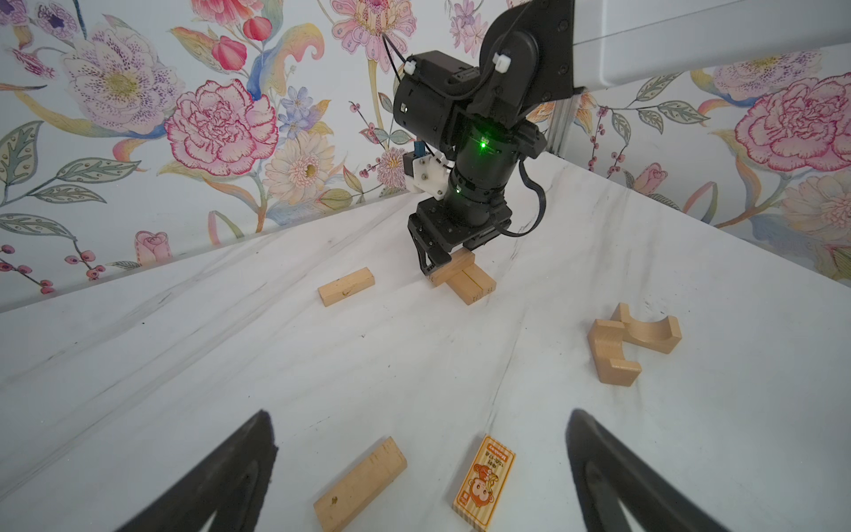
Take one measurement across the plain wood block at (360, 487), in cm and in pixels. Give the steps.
True size ≈ 2.7 cm
Endpoints: (348, 474), (372, 500)
Apparent size = √((372 − 348)² + (500 − 474)²) = 35 px
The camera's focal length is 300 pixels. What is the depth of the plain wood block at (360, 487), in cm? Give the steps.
Distance = focal length × true size / apparent size = 300 × 2.7 / 35 = 23.1 cm
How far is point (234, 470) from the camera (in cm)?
7.5
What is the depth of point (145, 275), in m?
0.459
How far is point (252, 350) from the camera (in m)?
0.357
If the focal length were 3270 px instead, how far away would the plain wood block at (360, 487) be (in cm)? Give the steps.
Distance = focal length × true size / apparent size = 3270 × 2.7 / 35 = 252.3 cm
